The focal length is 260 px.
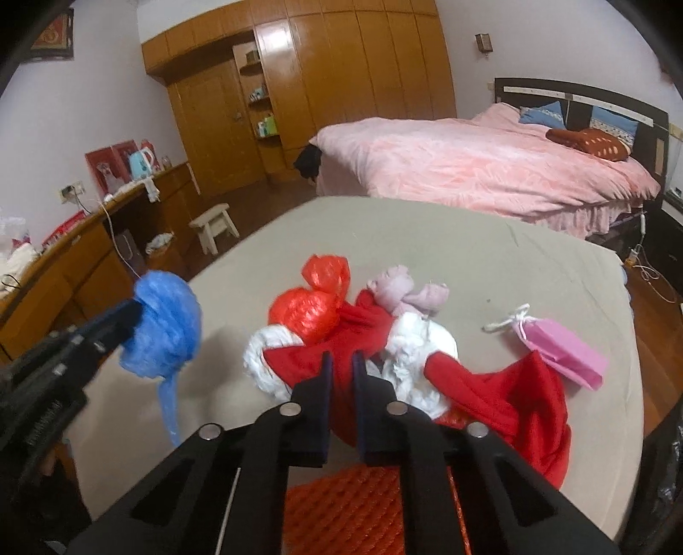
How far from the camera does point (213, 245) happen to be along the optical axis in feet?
5.323

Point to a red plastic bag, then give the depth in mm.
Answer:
(316, 299), 201 mm

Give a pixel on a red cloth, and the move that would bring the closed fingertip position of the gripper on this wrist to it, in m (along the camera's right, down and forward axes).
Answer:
(504, 393), offset (0.101, 0.027, 0.003)

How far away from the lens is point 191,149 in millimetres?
2718

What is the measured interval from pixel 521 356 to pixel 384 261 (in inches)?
7.14

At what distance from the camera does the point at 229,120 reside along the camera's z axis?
263.8cm

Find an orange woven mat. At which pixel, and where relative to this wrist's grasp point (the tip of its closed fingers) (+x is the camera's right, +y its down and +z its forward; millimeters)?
(354,504), offset (6, 83, -19)

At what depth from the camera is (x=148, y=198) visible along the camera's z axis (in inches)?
47.03

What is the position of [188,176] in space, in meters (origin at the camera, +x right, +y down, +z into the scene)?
(-1.306, -0.973, 1.796)

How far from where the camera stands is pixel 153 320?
0.364ft

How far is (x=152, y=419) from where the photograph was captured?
176 millimetres

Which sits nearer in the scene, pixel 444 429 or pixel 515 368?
pixel 444 429

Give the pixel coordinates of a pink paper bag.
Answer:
(564,350)

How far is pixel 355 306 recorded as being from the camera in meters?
0.213

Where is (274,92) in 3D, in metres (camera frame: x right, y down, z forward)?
(-0.735, -2.167, 2.180)

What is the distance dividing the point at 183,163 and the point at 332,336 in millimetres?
2308

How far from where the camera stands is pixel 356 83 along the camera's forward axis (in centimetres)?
230.1

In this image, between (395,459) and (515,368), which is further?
(515,368)

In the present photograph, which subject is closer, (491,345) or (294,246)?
(491,345)

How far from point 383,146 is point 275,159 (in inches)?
105.82

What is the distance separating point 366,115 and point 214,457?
329.3 centimetres

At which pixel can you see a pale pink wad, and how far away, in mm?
[401, 290], 204 mm
